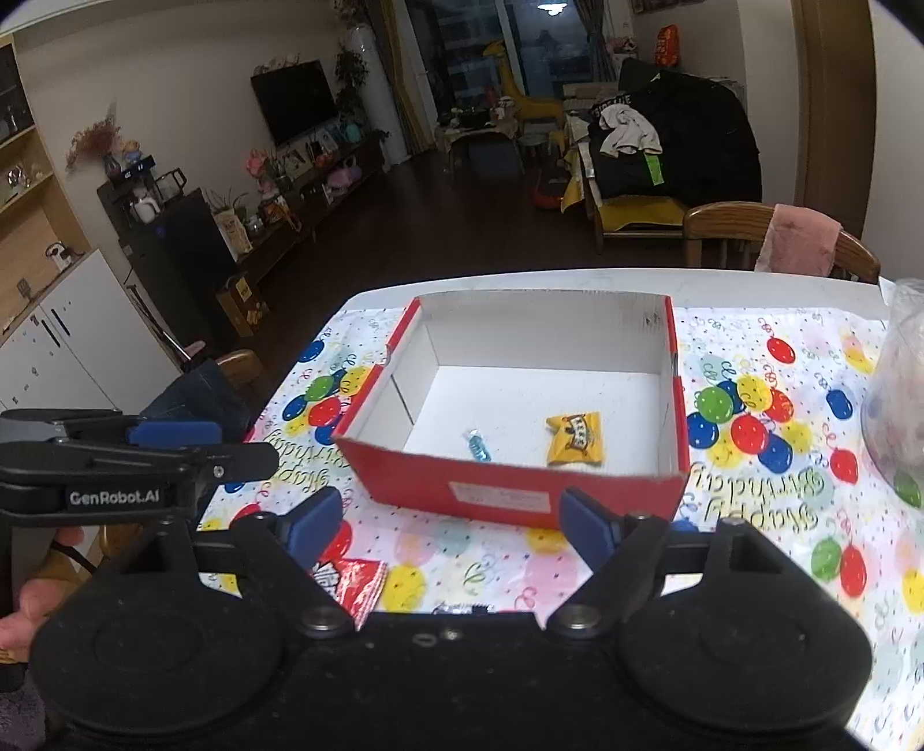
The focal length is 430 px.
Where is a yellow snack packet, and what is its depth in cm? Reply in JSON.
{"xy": [576, 442], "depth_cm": 39.6}
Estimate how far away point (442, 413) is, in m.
0.494
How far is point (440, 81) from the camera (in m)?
3.909
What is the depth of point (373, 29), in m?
3.362
